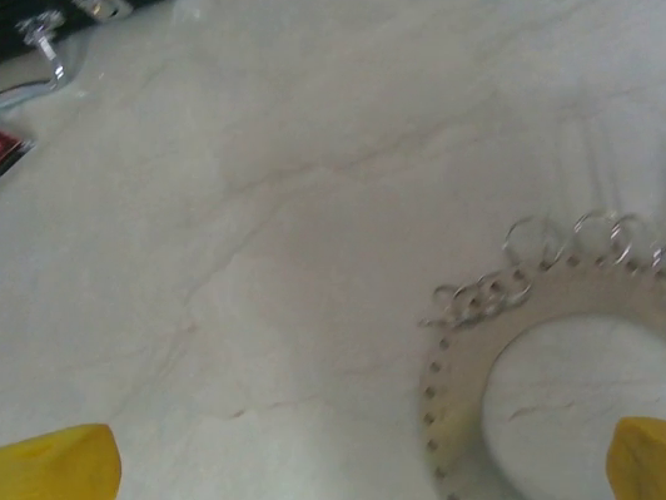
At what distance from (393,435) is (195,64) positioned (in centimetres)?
25.2

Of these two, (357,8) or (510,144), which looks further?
(357,8)

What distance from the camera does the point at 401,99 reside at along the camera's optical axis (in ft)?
0.847

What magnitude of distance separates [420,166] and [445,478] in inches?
5.75

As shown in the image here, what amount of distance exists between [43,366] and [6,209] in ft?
0.397

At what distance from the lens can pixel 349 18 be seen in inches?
11.09

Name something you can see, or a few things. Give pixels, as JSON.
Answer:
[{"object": "keyring", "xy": [453, 387]}]

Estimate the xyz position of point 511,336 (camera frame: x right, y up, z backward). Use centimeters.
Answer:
(7.9, -3.8, -21.2)

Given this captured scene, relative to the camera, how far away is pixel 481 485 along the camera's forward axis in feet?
0.666

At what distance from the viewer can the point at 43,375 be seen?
309mm

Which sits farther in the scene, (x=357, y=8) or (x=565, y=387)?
(x=357, y=8)

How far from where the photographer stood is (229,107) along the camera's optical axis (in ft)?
0.984

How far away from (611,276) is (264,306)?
0.544 ft

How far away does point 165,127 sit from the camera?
31.6cm

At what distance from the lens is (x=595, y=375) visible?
0.197m

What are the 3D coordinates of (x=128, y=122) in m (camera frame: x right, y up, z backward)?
(-0.134, 0.084, -0.329)

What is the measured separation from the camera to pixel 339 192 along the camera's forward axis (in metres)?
0.260

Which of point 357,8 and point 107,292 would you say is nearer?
point 357,8
